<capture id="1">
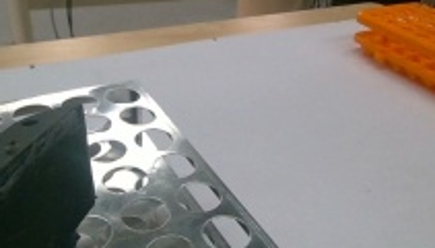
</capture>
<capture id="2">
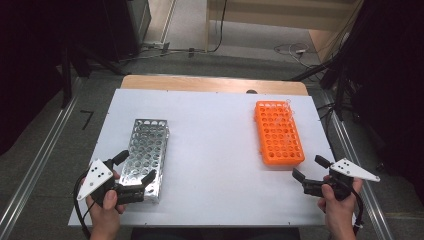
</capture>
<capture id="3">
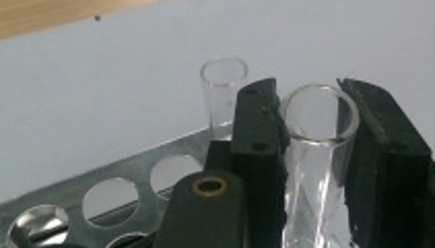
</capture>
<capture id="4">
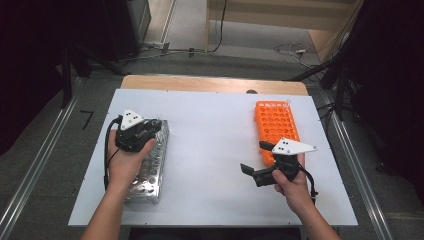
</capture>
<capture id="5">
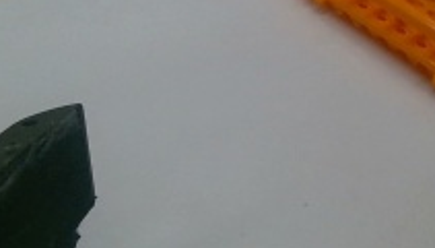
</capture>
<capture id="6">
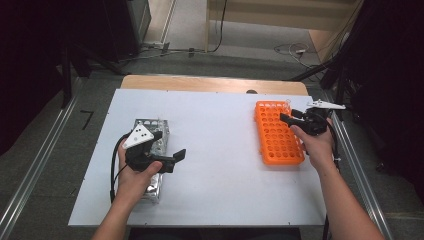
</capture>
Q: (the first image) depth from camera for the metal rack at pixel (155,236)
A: approximately 6.9 inches
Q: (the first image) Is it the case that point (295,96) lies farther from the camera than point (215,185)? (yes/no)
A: yes
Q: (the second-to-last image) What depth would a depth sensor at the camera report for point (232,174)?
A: approximately 10.8 inches
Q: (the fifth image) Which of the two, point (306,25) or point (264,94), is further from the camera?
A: point (306,25)
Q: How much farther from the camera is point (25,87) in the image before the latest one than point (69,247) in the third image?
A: 9.3 inches
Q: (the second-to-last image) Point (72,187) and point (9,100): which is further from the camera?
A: point (9,100)
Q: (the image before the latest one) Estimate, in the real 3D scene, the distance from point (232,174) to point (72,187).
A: approximately 7.7 inches
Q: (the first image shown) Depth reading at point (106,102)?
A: approximately 9.9 inches
